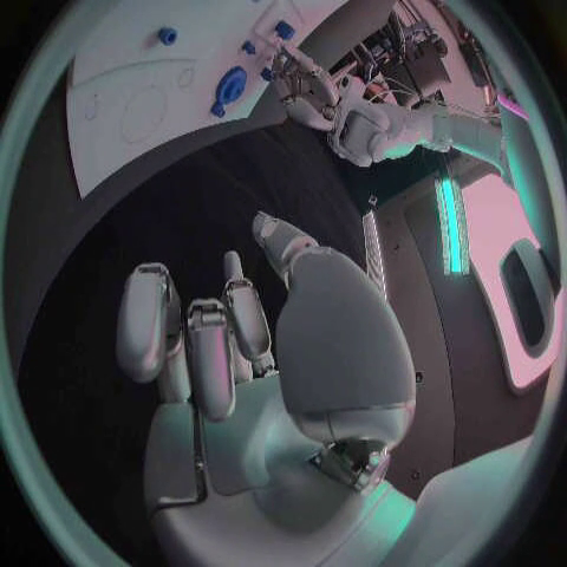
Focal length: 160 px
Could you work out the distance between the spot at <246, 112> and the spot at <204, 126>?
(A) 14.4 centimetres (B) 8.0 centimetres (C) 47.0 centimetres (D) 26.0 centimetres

A

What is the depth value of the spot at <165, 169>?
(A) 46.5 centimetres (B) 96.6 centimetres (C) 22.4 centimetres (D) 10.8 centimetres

C

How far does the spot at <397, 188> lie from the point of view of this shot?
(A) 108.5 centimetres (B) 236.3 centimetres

B

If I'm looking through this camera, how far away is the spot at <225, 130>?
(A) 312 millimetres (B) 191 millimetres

A

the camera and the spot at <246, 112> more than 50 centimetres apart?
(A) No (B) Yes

A

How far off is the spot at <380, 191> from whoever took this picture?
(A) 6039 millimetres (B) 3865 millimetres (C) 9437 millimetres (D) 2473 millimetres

D

